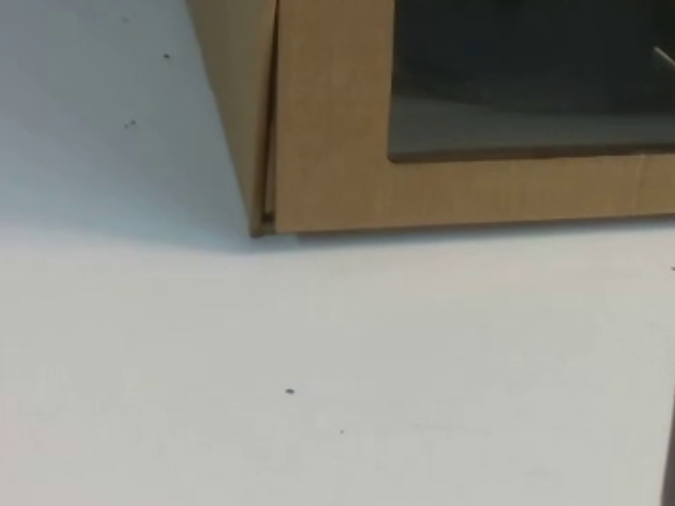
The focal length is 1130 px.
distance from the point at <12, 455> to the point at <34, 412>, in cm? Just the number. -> 2.1
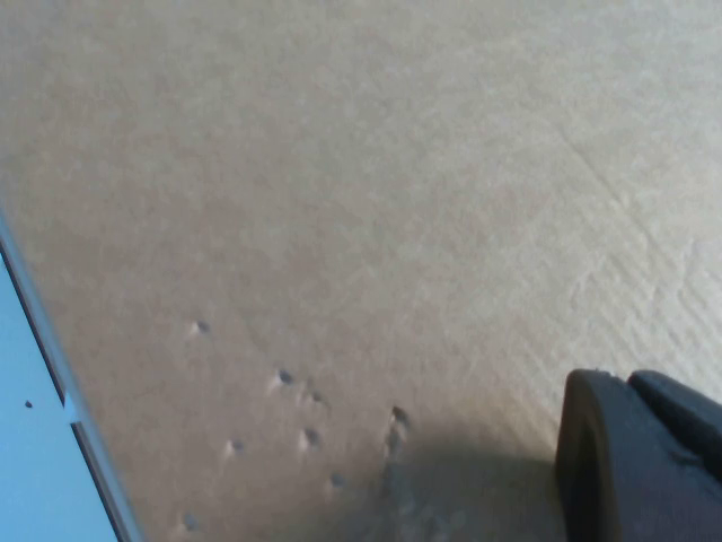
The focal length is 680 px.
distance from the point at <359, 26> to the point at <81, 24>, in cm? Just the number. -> 16.4
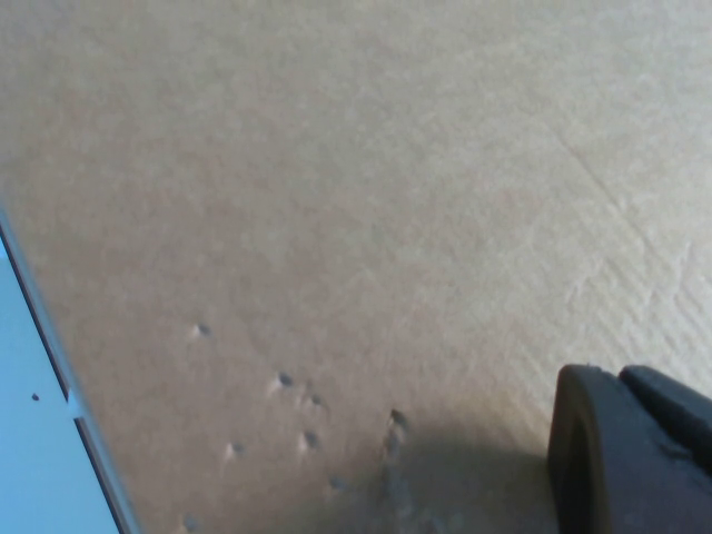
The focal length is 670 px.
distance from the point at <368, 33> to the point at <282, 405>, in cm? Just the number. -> 29.6
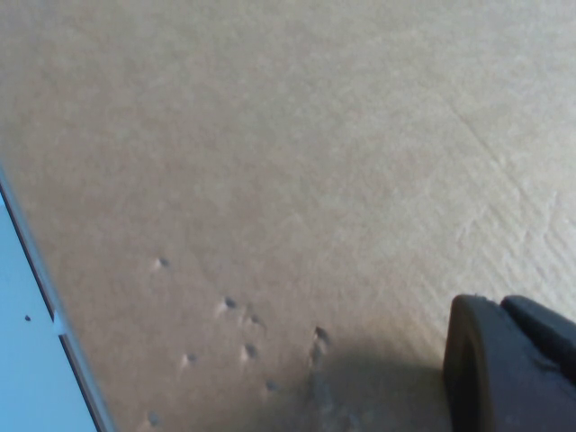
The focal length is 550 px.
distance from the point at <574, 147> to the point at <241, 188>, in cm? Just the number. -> 28.7
